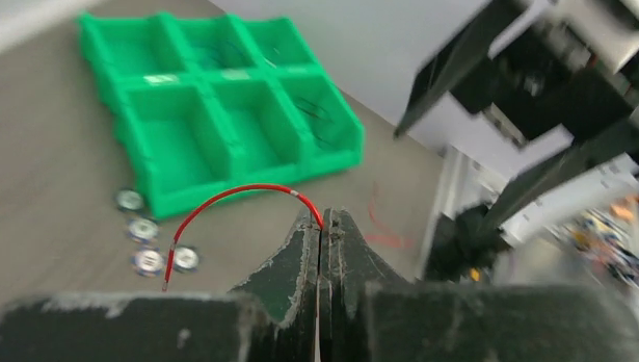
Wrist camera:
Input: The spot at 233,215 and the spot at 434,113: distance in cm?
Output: 51.8
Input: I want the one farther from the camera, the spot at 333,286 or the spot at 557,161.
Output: spot at 557,161
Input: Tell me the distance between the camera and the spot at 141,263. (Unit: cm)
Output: 56.4
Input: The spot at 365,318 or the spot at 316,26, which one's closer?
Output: spot at 365,318
